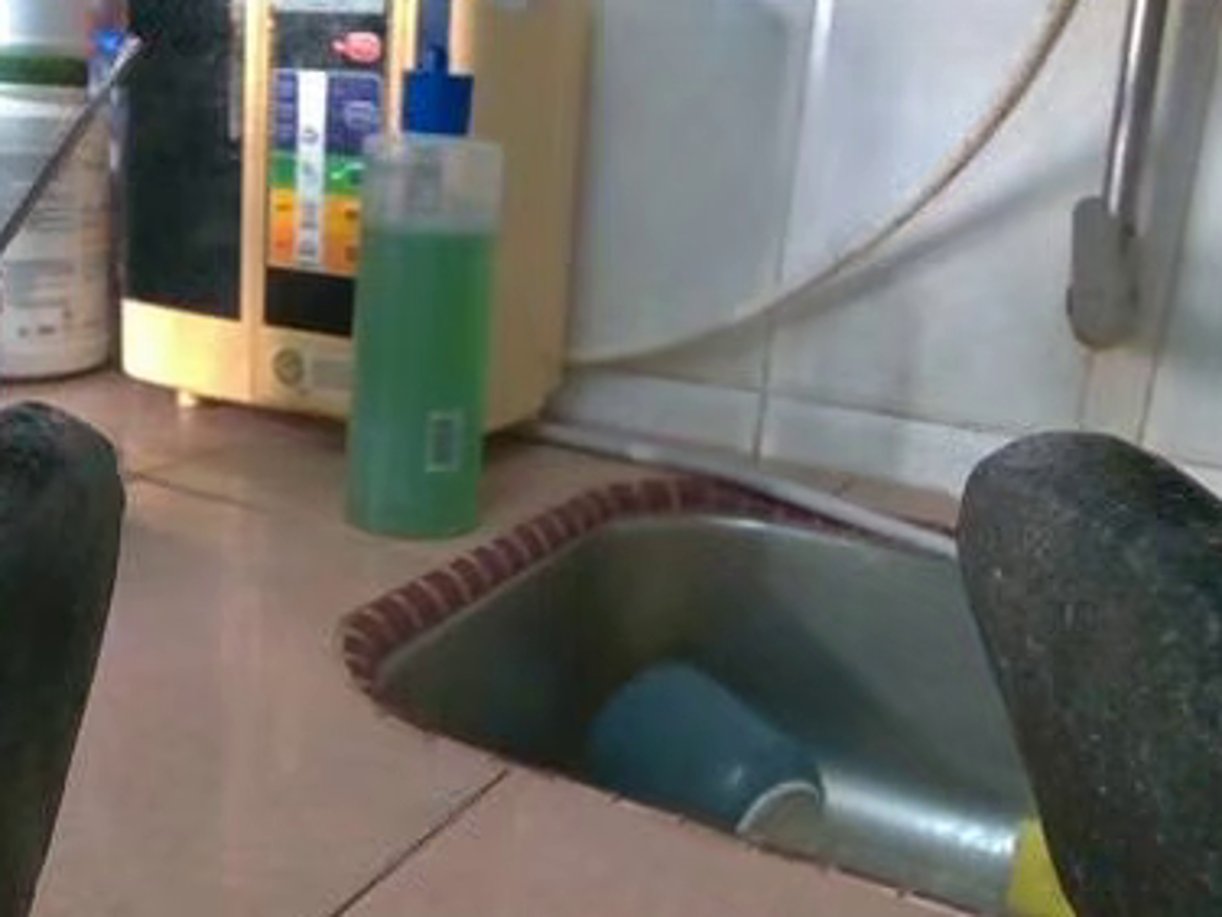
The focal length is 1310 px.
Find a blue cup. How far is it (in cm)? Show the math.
Pixel: (677, 746)
Edge pixels: (603, 712), (819, 784)
Size in the image = √((819 − 603)² + (784 − 712)²) = 228 px
Physical size ≈ 10.5 cm
Depth = focal length × physical size ÷ size in the image = 1310 × 10.5 ÷ 228 = 60.3 cm
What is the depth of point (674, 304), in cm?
77.2
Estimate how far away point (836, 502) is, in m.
0.656
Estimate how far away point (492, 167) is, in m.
0.563
